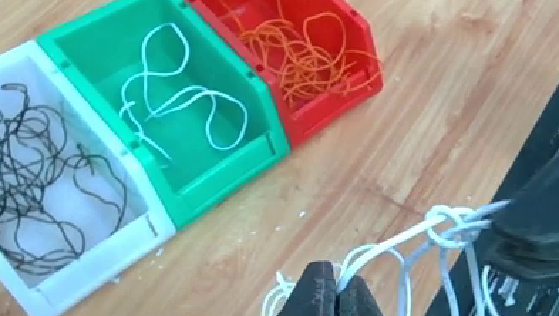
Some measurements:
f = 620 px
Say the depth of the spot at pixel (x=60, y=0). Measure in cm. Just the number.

62.6

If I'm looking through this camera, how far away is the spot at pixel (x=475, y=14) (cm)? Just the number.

69.7

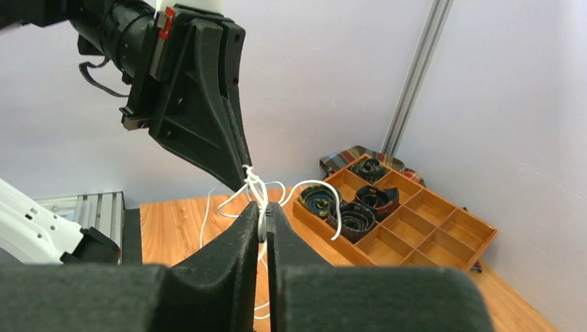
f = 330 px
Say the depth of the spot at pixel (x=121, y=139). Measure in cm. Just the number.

68.2

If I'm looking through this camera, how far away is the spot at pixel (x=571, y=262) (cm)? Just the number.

60.3

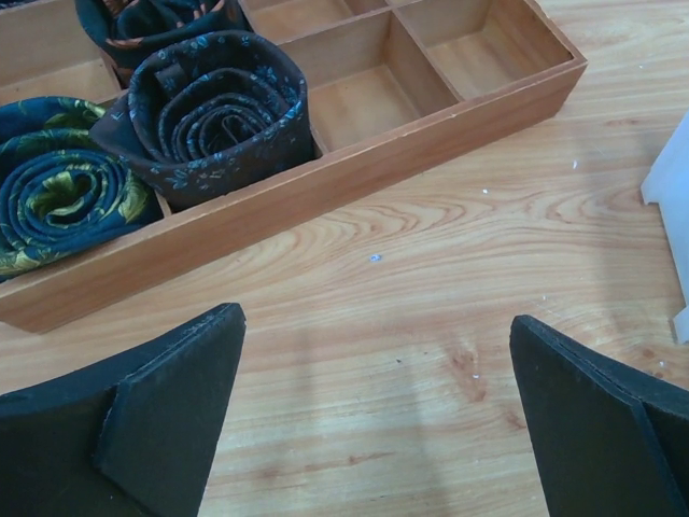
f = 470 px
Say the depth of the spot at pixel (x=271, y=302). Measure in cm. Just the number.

25.3

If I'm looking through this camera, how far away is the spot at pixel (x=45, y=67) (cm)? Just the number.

31.1

